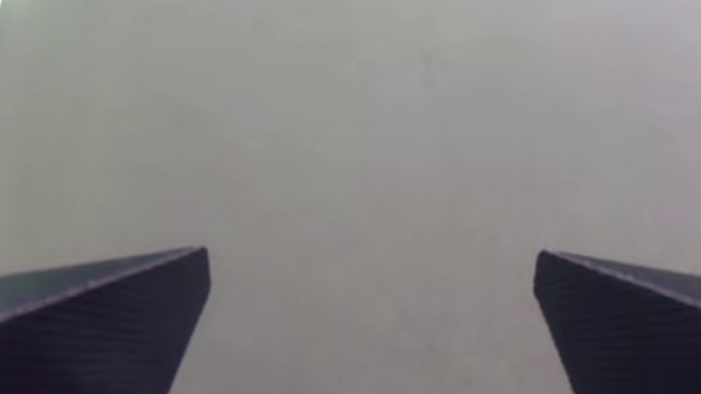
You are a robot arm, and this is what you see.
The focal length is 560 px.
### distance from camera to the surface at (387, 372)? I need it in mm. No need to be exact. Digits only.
212

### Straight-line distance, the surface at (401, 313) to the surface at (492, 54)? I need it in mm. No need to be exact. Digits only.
125

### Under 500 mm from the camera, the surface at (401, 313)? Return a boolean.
True

